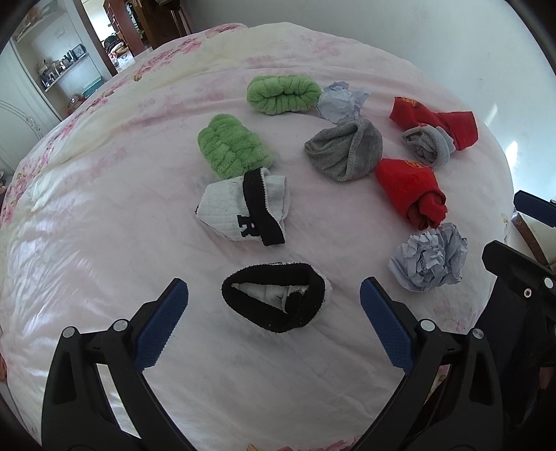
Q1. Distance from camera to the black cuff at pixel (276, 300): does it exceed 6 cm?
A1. yep

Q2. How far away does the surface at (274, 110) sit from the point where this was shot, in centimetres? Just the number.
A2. 25.5

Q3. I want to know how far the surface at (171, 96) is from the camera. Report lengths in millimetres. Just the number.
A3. 313

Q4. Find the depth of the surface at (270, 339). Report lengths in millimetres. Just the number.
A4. 156

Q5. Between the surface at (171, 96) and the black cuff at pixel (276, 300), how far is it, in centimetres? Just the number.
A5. 38.3

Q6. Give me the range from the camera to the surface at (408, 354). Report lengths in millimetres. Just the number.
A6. 54

